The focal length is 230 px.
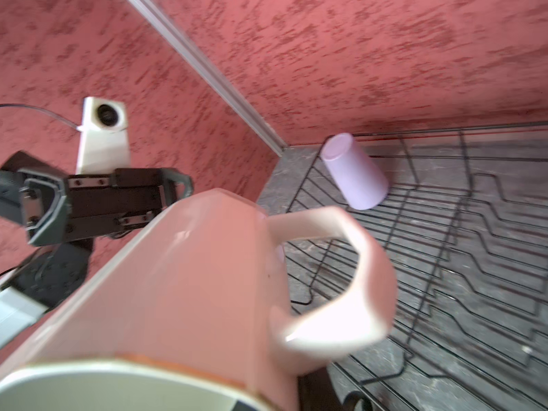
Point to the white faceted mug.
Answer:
(190, 285)

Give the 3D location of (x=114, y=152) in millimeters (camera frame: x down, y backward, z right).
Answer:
(-58, -277, -186)

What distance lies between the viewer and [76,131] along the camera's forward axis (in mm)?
557

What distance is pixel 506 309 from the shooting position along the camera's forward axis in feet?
0.894

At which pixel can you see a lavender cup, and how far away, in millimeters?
[355, 170], 386 millimeters

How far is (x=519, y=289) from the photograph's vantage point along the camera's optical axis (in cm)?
27.2

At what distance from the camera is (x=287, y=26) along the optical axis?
1.396 ft

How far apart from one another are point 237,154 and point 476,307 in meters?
0.699

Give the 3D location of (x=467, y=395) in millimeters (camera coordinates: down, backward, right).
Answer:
(208, -265, 227)

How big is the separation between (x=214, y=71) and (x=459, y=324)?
0.770 m

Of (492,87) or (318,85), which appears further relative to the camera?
(318,85)

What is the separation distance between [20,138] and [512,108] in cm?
92.4

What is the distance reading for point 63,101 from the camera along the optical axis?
537 mm

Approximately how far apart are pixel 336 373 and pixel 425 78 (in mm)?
476

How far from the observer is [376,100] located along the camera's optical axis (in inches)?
18.36

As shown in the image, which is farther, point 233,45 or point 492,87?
point 233,45

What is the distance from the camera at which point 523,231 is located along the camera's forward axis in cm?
29.3

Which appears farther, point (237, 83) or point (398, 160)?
point (237, 83)

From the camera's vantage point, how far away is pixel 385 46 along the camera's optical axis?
36.1 cm
